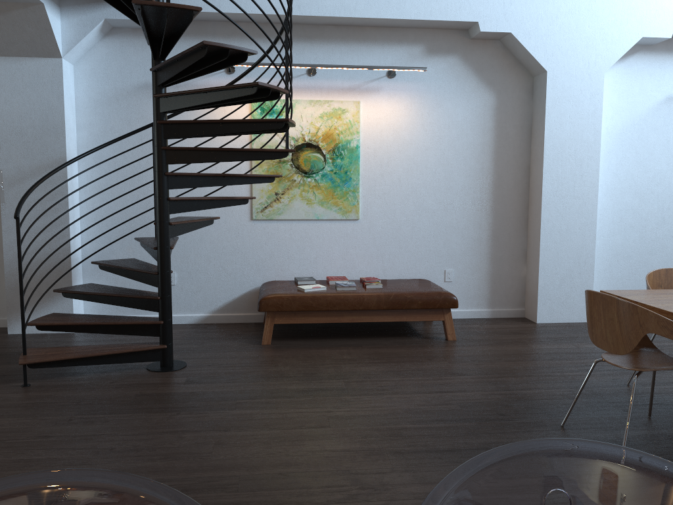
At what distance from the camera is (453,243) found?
6166 millimetres

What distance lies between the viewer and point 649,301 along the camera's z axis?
3.25m

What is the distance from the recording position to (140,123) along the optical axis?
5.70 m

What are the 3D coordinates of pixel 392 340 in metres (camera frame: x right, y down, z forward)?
(0.51, 0.80, 5.33)

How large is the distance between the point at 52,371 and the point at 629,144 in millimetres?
5964

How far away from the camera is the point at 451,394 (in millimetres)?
3906

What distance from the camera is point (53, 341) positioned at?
523 cm

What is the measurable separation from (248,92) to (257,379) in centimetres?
200

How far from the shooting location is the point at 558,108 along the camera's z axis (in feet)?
19.1

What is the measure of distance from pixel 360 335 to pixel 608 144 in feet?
11.1

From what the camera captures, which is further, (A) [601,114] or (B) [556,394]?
(A) [601,114]

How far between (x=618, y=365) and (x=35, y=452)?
3072 millimetres

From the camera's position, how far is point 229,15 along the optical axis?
5483 millimetres

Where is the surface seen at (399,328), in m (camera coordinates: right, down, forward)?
(0.62, 0.75, 5.78)

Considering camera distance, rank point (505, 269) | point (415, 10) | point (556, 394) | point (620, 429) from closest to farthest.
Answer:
point (620, 429) < point (556, 394) < point (415, 10) < point (505, 269)

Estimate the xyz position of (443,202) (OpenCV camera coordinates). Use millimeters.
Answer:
(1126, -520, 6109)

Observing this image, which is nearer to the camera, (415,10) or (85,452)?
(85,452)

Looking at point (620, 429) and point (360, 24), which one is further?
point (360, 24)

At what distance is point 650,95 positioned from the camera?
20.4 feet

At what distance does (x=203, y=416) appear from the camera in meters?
3.51

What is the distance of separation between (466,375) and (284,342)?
1.69 m

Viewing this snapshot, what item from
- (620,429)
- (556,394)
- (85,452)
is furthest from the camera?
(556,394)

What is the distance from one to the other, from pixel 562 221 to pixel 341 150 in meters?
2.37
